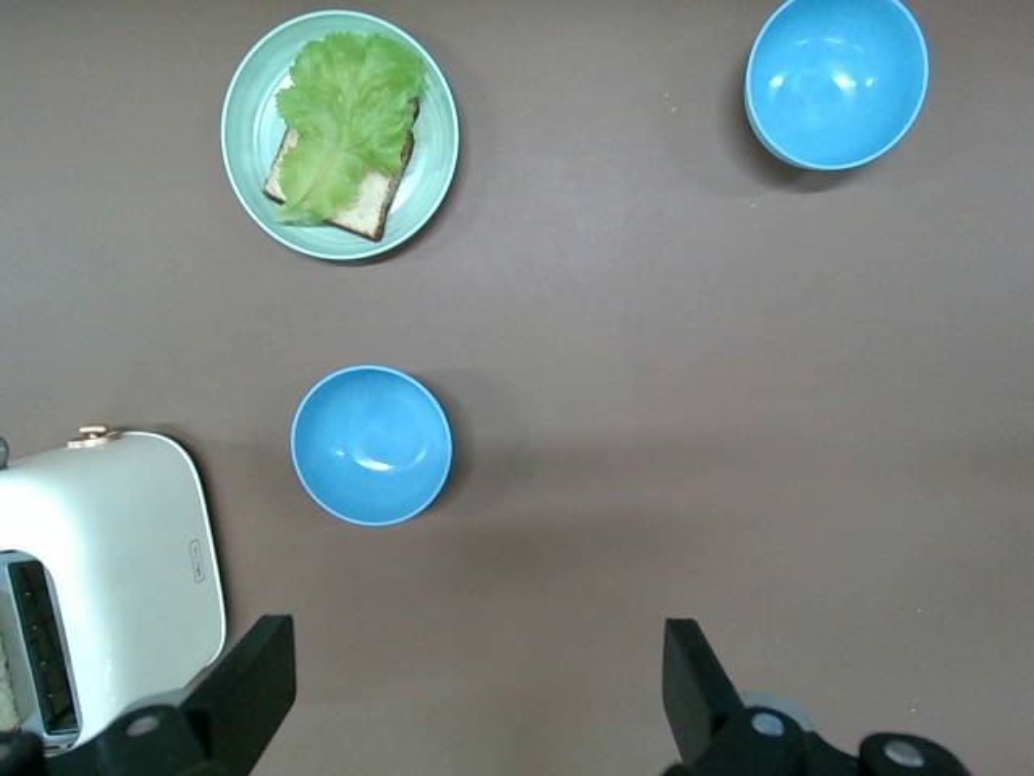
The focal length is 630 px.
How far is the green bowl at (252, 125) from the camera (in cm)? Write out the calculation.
True size: about 20.0 cm
Edges: (222, 135), (458, 135)
Apparent size = 458 - 222 = 236 px
Depth = focal length * true size / apparent size = 630 * 20.0 / 236 = 53.4 cm
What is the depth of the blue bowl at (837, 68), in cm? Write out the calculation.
True size: about 13.3 cm
Edges: (745, 84), (926, 84)
Apparent size = 926 - 745 = 181 px
Depth = focal length * true size / apparent size = 630 * 13.3 / 181 = 46.3 cm
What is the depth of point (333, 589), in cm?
59.2
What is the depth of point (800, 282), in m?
0.537
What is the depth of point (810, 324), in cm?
54.1
